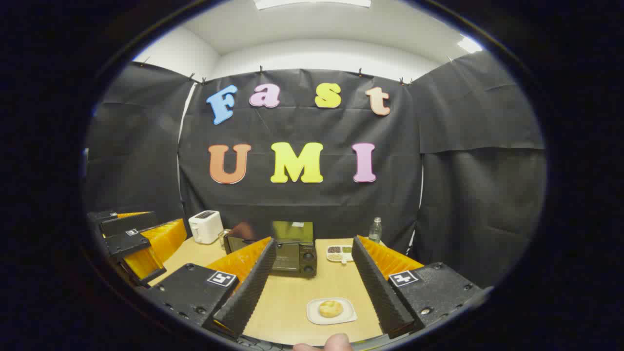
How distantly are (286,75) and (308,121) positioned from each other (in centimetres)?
51.4

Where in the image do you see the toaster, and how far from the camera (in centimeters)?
(205, 226), 61.8 centimeters

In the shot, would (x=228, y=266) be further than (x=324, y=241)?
No

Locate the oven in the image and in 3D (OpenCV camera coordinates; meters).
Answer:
[292, 252], at (-0.067, 0.282, 0.472)

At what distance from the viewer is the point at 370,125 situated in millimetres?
1056

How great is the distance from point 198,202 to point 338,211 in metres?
1.00

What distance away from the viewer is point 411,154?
1.01 m

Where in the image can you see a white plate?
(317, 316)

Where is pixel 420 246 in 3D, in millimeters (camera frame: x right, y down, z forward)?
(777, 555, 825)

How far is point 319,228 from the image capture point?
1.00 metres

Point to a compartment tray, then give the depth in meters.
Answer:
[340,253], 0.643 meters

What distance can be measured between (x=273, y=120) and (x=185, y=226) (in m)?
1.06

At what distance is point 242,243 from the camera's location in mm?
467

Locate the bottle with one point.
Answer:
(375, 230)

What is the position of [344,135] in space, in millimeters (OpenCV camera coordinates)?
(223, -349, 1049)

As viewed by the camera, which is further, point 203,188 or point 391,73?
point 391,73

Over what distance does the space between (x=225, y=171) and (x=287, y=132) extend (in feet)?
1.74

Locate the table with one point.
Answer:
[287,297]

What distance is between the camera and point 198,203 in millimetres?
885

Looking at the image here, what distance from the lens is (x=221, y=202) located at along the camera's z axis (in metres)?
0.94

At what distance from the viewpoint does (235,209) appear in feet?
3.17

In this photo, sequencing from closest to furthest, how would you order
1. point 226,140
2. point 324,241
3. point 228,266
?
point 228,266 < point 324,241 < point 226,140

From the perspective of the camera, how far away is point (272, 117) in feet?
3.30
